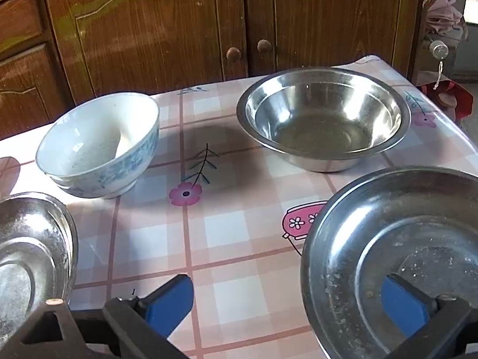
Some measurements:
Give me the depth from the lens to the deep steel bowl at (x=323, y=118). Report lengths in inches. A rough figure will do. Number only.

14

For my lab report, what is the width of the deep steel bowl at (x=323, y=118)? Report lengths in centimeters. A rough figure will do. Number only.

16

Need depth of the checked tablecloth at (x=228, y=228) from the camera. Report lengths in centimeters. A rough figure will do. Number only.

27

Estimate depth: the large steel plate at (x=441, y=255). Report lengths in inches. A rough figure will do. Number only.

9

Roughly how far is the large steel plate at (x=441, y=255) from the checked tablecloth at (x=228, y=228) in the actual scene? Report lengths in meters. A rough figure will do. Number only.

0.17

